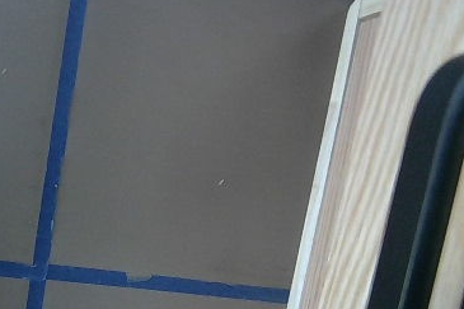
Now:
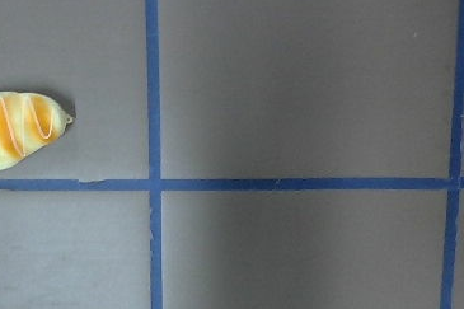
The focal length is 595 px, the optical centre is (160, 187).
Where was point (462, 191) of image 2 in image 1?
[48, 283]
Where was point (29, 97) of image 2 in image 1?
out of view
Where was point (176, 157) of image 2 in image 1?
out of view
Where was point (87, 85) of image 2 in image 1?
out of view
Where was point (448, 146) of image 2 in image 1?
[35, 223]
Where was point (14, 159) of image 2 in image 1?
out of view
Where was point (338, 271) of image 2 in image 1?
out of view
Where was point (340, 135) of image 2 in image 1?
out of view
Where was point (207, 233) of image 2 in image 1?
out of view
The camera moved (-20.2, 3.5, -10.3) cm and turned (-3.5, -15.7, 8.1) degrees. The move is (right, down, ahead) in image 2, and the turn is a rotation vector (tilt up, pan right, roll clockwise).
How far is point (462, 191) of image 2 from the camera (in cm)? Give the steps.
In image 1: (48, 283)
Lens distortion: small
Without the rotation = (48, 283) rotated by (3.5, 15.7, -8.1) degrees = (224, 248)
Disparity in x = 224 - 462 = -238 px
Pixels from centre = 224 - 160 = 64 px
Depth = (focal length * move right - pixels from centre * move ahead) / disparity = (595 * (-20.2) - 64 * (-10.3)) / (-238) = (-12019 - (-659.2)) / (-238) = -11359.8 / (-238) = 47.7 cm
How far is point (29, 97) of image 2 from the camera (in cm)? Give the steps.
In image 1: out of view, so can't triangulate
Depth ≈ 45.8 cm
